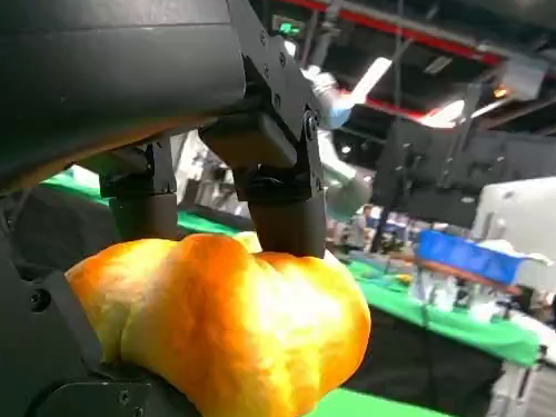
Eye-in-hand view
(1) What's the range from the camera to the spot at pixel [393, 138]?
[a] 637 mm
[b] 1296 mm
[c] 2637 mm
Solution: c
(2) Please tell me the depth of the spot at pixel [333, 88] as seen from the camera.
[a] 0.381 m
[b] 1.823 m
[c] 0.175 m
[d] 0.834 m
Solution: b
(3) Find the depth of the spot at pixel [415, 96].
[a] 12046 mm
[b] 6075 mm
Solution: b
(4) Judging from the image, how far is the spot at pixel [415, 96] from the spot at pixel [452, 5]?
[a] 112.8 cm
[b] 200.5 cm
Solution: b
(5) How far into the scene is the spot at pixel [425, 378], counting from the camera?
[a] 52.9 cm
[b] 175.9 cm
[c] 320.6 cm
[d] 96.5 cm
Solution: d
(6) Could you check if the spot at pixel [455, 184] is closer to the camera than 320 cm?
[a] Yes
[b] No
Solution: a
